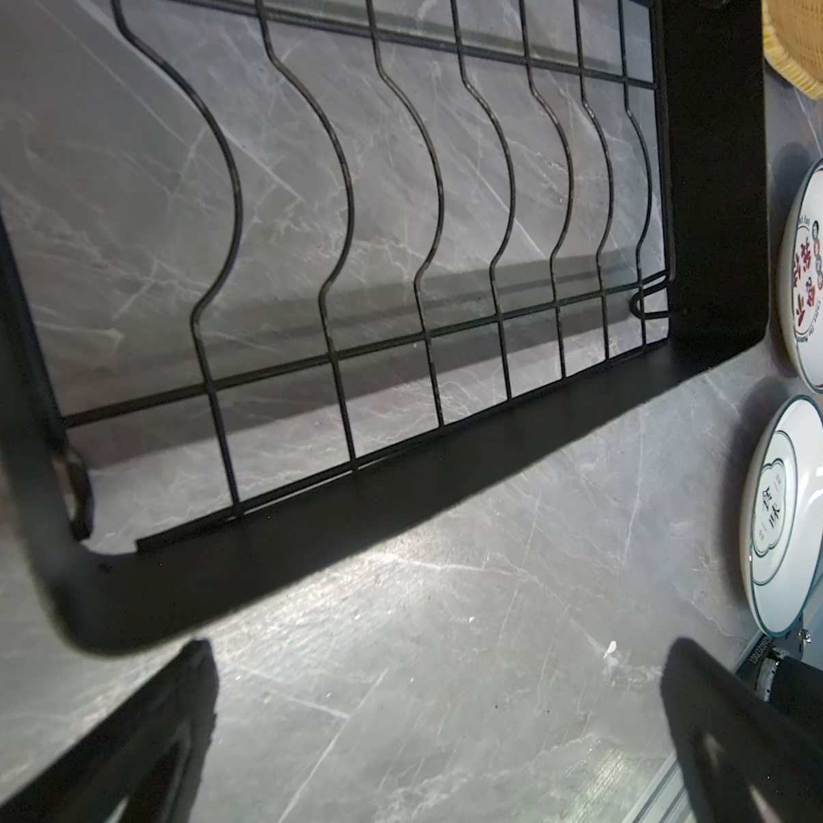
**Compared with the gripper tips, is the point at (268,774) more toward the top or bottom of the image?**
bottom

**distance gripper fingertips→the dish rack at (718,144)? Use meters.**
0.255 metres

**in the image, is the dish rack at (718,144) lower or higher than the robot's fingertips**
higher

